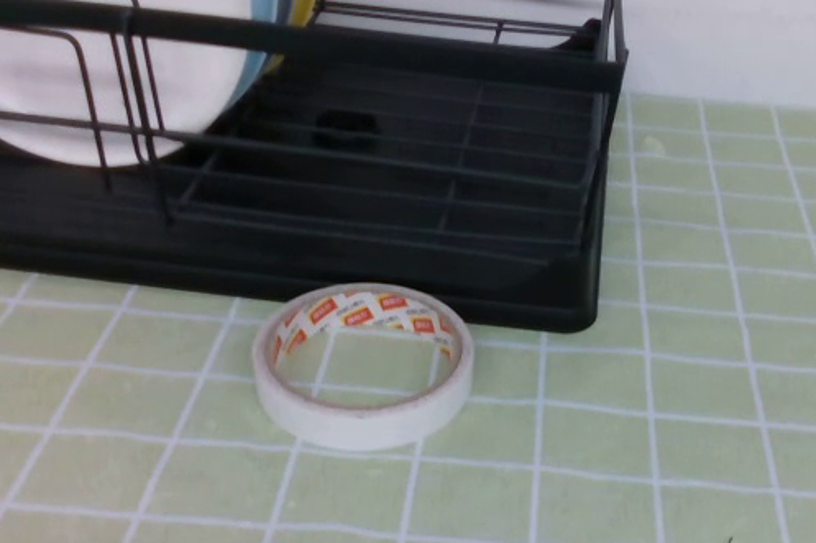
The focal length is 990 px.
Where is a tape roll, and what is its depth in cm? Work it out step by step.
Pixel: (352, 428)
Edge pixels: (253, 367), (472, 367)
Size in pixels = 472 - 253 = 219 px
Actual size ≈ 8.8 cm
Depth = focal length * actual size / size in pixels = 990 * 8.8 / 219 = 39.8 cm
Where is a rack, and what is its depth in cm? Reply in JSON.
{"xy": [429, 163], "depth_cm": 53.5}
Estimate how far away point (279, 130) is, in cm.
54.0
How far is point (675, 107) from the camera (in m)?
0.633
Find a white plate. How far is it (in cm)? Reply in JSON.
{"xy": [199, 76], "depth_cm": 49.8}
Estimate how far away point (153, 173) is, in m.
0.450
